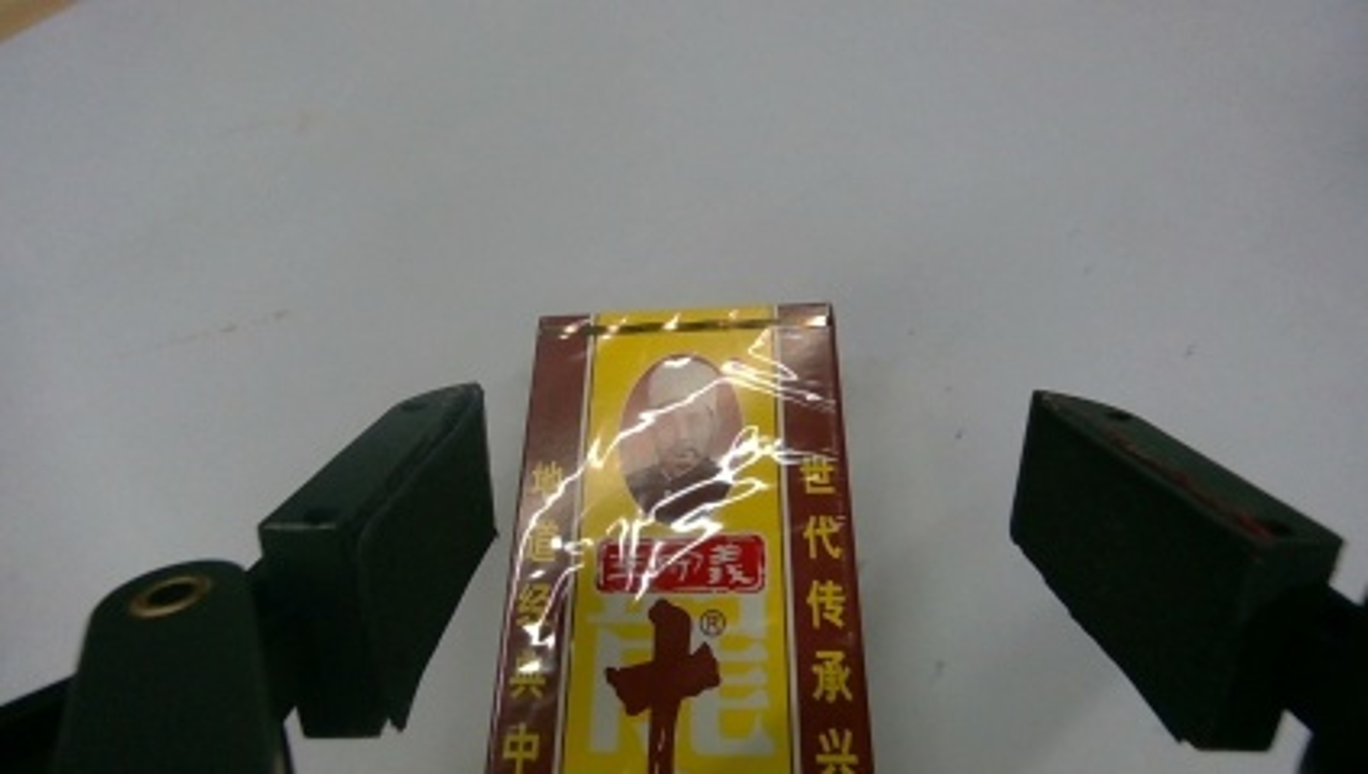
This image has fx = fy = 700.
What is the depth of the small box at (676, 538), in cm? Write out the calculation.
Physical size ≈ 5.8 cm
Opposite edges: (514, 538), (853, 538)
Apparent size = 853 - 514 = 339 px
Depth = focal length * physical size / apparent size = 700 * 5.8 / 339 = 12.0 cm
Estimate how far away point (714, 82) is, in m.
0.199
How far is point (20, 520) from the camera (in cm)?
16.0
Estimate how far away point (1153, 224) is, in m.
0.164
